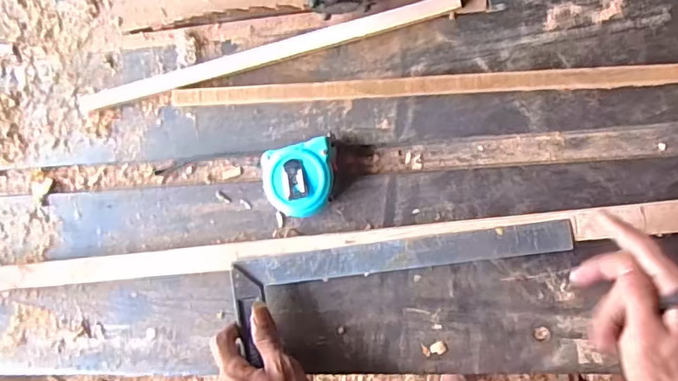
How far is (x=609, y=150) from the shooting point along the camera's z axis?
45.9cm

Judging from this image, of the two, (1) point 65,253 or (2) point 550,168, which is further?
(1) point 65,253

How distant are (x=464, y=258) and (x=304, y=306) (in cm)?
16.2

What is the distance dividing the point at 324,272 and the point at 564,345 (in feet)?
0.74

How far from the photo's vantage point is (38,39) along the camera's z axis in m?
0.59

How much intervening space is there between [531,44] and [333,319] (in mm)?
308

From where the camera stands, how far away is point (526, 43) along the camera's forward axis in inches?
18.21

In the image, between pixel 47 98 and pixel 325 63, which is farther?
pixel 47 98

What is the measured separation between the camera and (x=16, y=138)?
1.966 feet

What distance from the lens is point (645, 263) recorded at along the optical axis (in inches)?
14.05

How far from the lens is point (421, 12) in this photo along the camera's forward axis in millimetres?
485

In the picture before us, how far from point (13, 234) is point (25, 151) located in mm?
87

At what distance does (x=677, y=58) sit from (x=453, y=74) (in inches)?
7.34

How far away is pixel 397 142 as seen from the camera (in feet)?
1.65

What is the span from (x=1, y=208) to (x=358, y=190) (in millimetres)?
376

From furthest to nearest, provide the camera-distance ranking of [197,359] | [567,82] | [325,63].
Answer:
[197,359], [325,63], [567,82]

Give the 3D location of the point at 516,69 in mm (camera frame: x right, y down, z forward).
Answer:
(155, -105, 468)

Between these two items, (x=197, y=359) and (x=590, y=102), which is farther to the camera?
(x=197, y=359)

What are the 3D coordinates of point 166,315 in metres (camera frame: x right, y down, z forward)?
(-0.170, 0.125, 0.576)

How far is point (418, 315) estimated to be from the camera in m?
0.51

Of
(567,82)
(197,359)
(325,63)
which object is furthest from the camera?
(197,359)

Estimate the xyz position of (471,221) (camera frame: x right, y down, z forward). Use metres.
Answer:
(0.116, 0.027, 0.475)

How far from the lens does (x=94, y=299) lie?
1.938 feet
